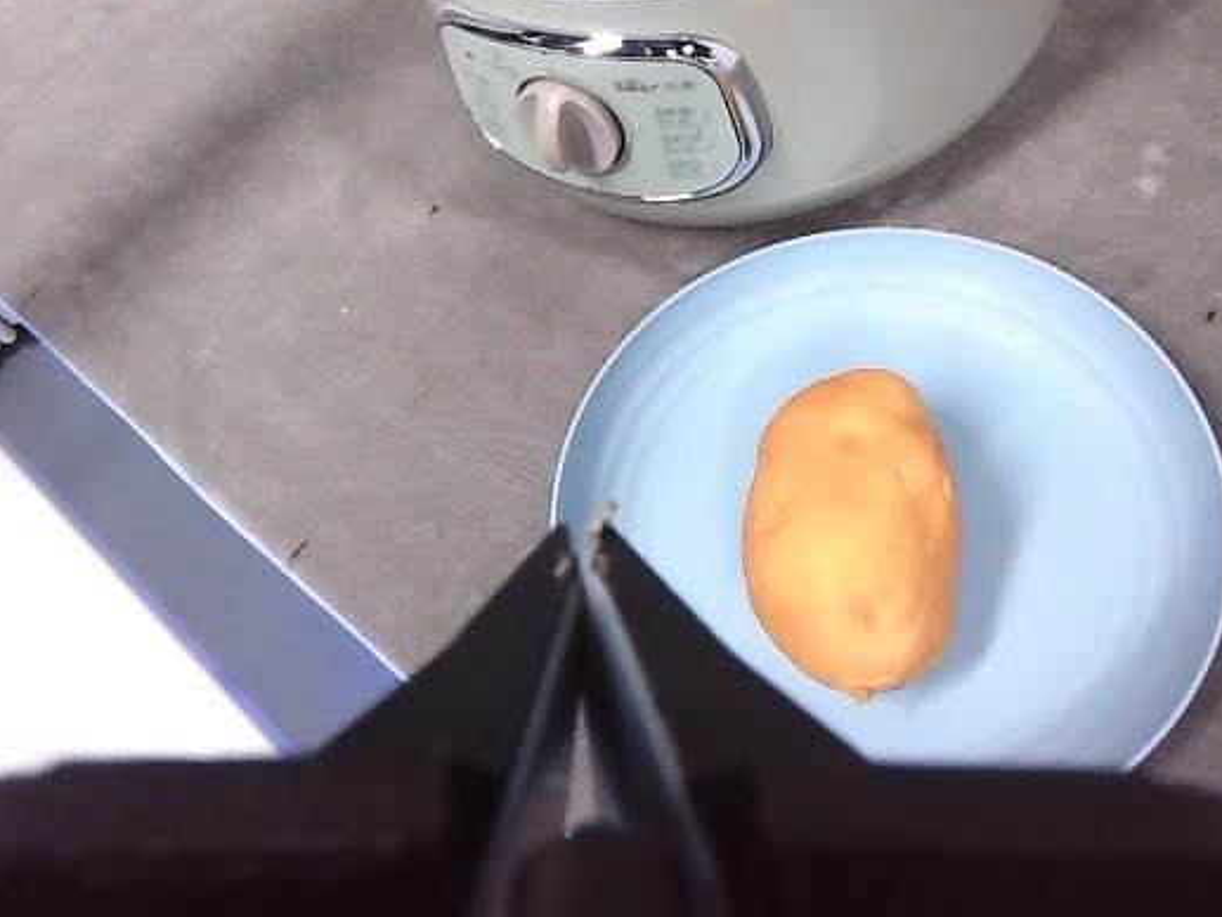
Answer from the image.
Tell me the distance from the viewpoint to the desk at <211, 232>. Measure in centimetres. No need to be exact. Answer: 51 centimetres
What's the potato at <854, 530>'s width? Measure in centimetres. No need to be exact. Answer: 6 centimetres
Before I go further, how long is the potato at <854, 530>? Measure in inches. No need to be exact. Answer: 4 inches
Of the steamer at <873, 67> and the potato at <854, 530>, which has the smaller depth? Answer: the potato
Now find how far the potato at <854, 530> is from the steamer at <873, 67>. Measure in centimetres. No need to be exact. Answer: 15 centimetres
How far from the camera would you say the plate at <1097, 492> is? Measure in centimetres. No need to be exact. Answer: 33 centimetres
